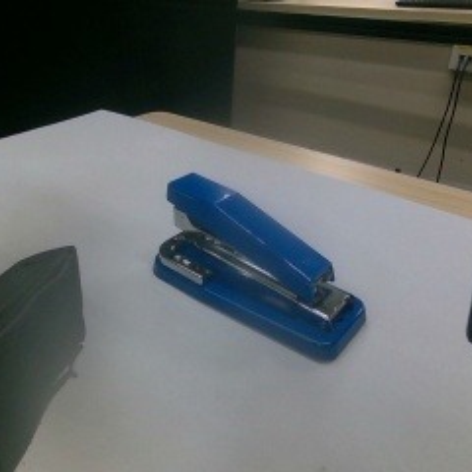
The physical length of the blue stapler at (235, 260) comes to roughly 0.13m.
Seen from the camera, the blue stapler at (235, 260) lies at a depth of 0.25m.
For the blue stapler at (235, 260), the width is 0.06m.
